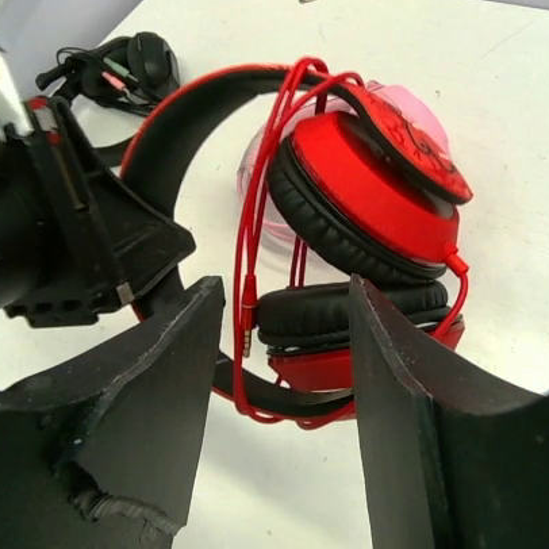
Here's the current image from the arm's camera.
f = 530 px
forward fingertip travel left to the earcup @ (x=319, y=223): 0.05 meters
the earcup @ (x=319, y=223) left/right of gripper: Right
